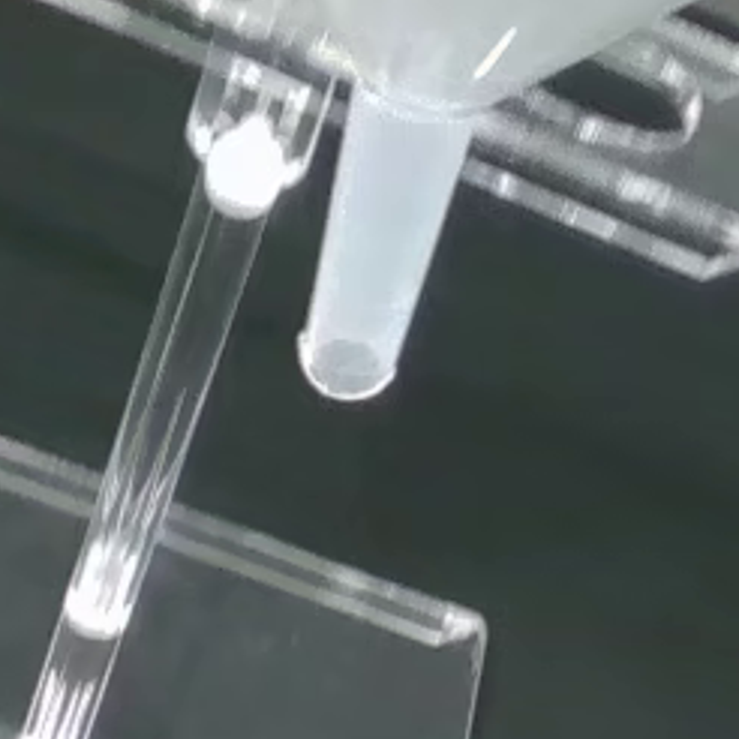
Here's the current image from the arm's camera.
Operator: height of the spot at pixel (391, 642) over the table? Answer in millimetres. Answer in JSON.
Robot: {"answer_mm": 0}
